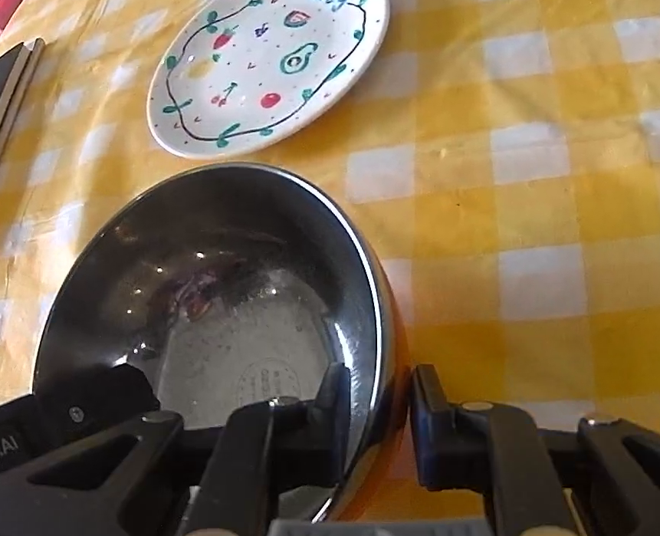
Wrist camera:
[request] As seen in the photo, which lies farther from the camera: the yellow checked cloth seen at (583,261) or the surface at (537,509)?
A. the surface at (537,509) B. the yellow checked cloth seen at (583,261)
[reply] B
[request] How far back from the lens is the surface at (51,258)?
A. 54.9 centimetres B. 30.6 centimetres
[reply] B
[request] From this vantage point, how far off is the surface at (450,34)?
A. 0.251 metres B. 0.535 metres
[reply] A
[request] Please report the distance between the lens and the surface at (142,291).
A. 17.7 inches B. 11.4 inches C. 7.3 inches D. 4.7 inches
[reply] C
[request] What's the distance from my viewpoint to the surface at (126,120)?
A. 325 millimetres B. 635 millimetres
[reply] A
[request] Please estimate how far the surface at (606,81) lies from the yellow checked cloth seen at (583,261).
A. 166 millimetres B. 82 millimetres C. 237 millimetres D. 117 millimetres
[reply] B
